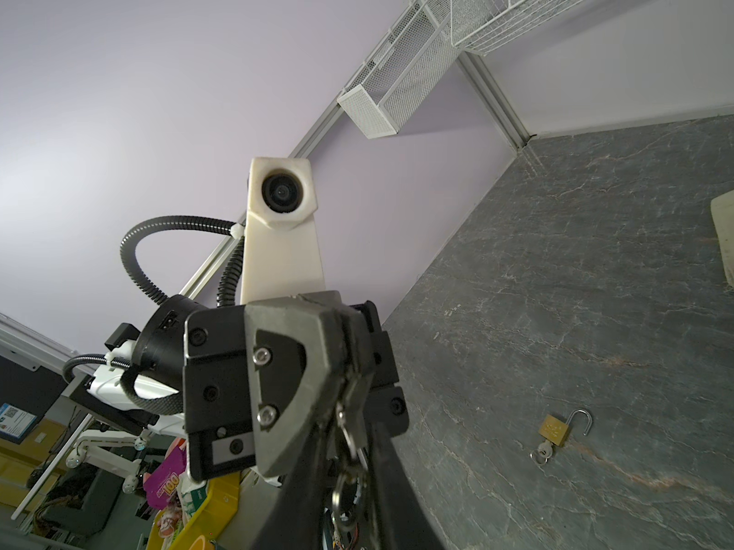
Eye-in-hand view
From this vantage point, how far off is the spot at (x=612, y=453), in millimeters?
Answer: 335 mm.
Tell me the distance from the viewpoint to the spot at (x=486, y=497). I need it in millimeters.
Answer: Roughly 390 mm.
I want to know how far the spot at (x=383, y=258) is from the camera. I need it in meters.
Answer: 0.765 m or so.
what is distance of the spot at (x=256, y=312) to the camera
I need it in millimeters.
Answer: Maybe 129 mm.
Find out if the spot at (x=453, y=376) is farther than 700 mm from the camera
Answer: No
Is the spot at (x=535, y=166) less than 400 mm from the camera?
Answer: No
